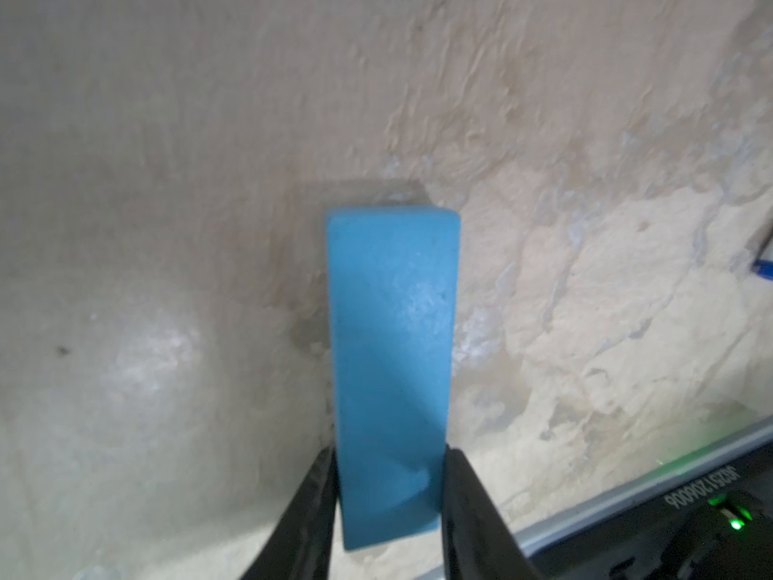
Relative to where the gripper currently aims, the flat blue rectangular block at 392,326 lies 0.1 inches left and 1.9 inches up.
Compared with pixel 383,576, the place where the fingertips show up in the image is higher.
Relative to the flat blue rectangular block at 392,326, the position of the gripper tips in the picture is lower.
